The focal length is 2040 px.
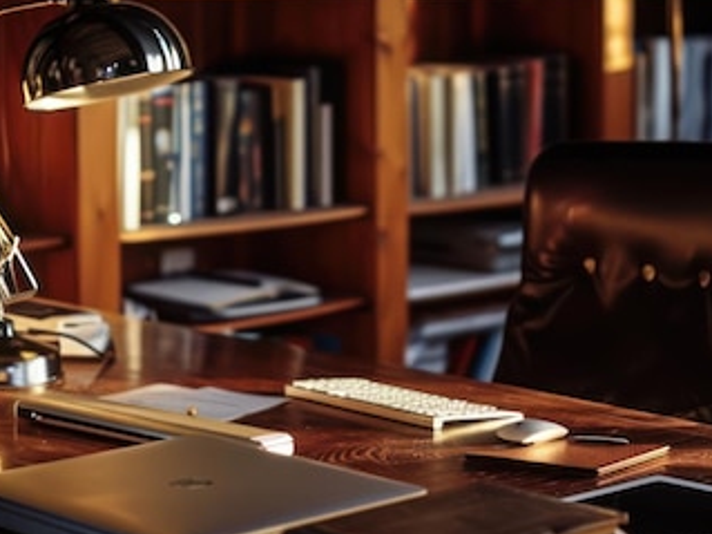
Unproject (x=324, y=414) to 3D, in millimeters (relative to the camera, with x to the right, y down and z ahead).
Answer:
(-38, 179, 2490)

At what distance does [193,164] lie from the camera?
3825 mm

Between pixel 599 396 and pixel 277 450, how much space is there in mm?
717

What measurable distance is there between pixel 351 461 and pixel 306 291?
170cm

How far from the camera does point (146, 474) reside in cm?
200

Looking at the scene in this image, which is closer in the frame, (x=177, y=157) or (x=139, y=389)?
(x=139, y=389)

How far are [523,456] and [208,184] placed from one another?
1.71 metres

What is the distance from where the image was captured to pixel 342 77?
404cm

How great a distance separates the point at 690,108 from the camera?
4.73 m

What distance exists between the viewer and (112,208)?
357 cm

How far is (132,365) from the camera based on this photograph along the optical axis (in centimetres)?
280

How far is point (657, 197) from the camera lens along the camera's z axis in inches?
111

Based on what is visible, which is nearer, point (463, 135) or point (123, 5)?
point (123, 5)

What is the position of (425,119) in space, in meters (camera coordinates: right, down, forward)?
(0.14, -0.31, 4.23)

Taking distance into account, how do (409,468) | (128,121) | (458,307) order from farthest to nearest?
(458,307), (128,121), (409,468)

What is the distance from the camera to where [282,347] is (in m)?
2.92

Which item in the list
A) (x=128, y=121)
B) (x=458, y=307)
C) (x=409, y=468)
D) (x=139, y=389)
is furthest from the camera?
(x=458, y=307)

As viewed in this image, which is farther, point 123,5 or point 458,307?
point 458,307

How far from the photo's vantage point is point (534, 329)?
2.95 meters

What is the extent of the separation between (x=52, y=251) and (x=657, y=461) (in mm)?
1607

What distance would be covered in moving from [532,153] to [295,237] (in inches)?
24.1

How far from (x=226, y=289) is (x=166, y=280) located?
150 mm

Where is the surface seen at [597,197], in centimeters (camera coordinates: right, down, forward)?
(34, -10, 289)
